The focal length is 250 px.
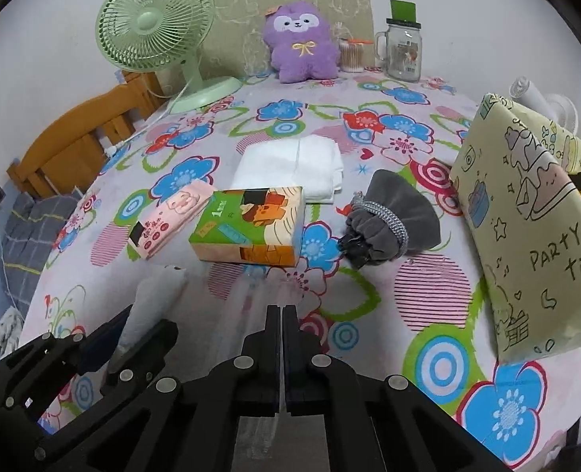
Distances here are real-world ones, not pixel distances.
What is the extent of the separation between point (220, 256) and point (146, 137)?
0.350 meters

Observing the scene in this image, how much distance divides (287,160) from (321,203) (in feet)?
0.152

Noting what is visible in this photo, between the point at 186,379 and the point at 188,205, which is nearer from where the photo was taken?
the point at 186,379

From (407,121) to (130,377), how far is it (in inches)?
14.09

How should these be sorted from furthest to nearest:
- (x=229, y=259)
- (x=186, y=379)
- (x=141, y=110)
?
(x=141, y=110) > (x=229, y=259) > (x=186, y=379)

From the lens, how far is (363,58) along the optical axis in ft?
1.368

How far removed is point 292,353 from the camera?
0.082 m

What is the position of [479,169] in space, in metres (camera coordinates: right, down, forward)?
(0.133, -0.049, 0.129)

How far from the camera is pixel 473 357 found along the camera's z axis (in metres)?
0.102

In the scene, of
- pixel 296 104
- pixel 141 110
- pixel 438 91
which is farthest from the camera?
pixel 141 110

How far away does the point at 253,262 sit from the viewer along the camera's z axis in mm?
156

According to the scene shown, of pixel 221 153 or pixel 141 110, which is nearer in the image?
pixel 221 153

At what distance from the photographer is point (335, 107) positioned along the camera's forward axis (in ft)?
1.016

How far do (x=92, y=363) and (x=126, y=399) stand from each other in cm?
6.0

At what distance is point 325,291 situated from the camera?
14.5cm

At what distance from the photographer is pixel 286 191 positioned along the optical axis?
167 millimetres

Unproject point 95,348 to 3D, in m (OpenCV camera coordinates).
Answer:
(-0.103, 0.058, 0.088)

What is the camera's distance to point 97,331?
0.096 m

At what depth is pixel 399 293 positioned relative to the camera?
13.7 cm

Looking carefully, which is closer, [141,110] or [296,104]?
[296,104]

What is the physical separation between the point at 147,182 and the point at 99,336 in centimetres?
21.6

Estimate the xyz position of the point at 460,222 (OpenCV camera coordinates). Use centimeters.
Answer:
(13.8, -1.3, 16.3)

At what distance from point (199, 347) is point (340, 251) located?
11.0 cm
